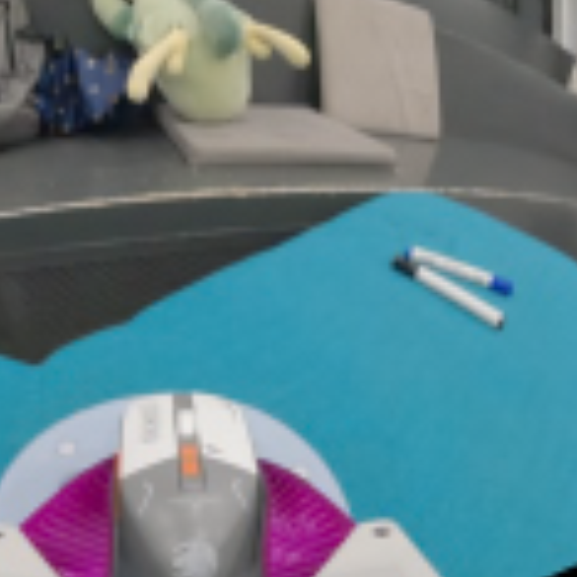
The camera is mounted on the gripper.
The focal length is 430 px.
I'd like the distance from the camera to the surface at <332, 2>. Answer: The estimated depth of the surface at <332, 2> from the camera is 104.5 centimeters.
the depth at the surface at <249, 303>? Answer: The surface at <249, 303> is at a depth of 39.5 centimeters.
Quick one: the surface at <318, 41> nearer the lens than the surface at <96, 130>? Answer: no
I need to know which of the surface at <525, 110> and the surface at <461, 263> is farther from the camera. Answer: In this photo, of the surface at <525, 110> and the surface at <461, 263>, the more distant one is the surface at <525, 110>.
Let me know the depth of the surface at <525, 160>. Answer: Relative to the camera, the surface at <525, 160> sits at a depth of 148.1 centimeters.
